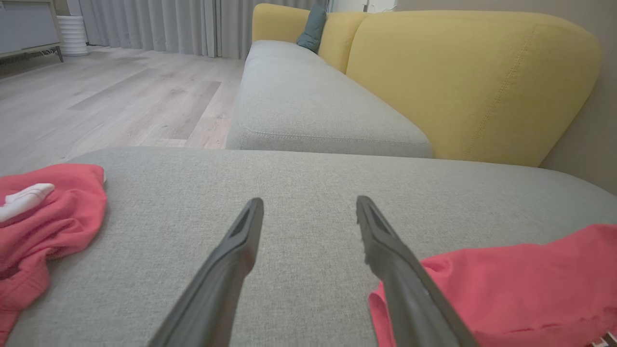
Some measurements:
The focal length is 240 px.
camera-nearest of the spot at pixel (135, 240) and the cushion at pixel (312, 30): spot at pixel (135, 240)
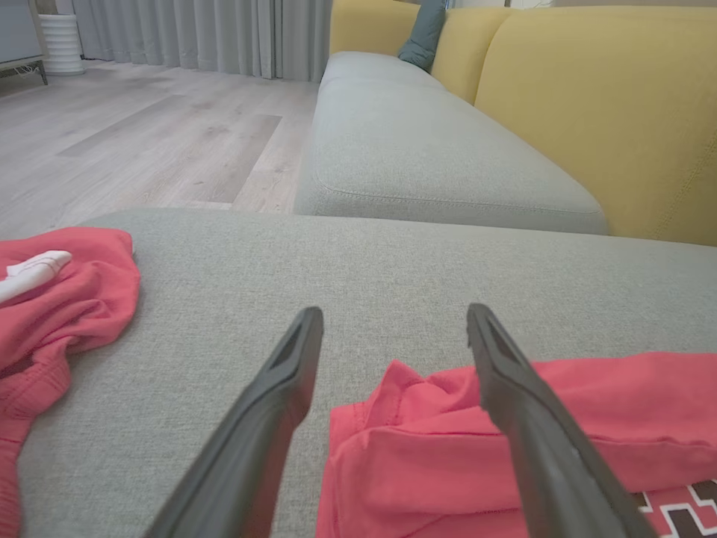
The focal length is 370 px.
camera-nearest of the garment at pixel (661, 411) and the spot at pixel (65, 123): garment at pixel (661, 411)
